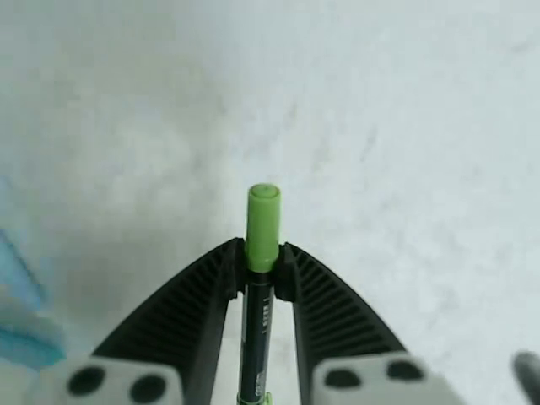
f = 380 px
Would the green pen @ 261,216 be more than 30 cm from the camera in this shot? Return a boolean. False
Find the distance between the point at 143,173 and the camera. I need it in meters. 0.212 m, roughly.
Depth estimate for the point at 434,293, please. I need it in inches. Around 8.8 in.
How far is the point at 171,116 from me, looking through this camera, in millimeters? Around 202 mm.
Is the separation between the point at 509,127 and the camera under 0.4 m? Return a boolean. True
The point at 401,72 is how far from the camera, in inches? The point at 401,72 sits about 7.4 in away.
